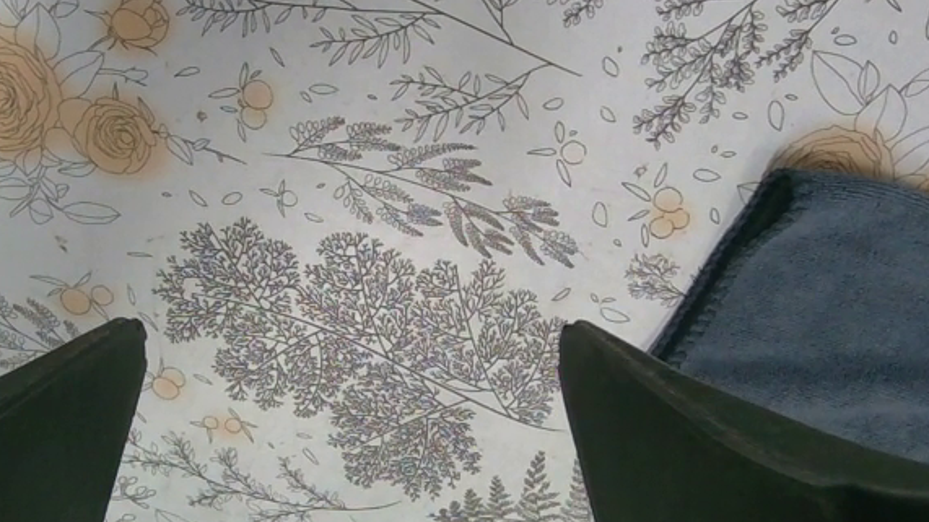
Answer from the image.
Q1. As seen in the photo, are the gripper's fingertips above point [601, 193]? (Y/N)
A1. N.

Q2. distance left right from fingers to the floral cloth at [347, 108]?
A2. Compared with the fingertips, the floral cloth at [347, 108] sits off to the side by 0.3 centimetres left.

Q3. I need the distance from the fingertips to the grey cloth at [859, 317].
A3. Distance from the fingertips to the grey cloth at [859, 317]: 19.9 centimetres.

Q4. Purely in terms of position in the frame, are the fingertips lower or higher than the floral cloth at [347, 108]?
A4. In the frame, the fingertips appear lower than the floral cloth at [347, 108].

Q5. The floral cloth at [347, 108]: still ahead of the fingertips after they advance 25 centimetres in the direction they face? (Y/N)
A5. N

